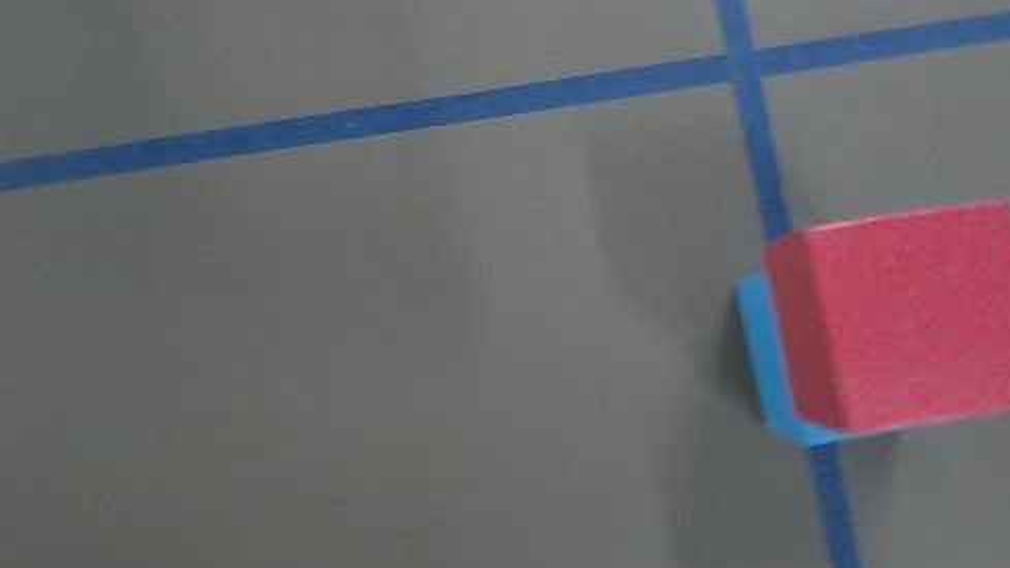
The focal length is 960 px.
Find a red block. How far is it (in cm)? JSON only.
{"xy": [907, 310], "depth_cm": 23.0}
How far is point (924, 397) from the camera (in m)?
0.227
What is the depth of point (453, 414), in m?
0.314
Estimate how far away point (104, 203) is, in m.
0.322
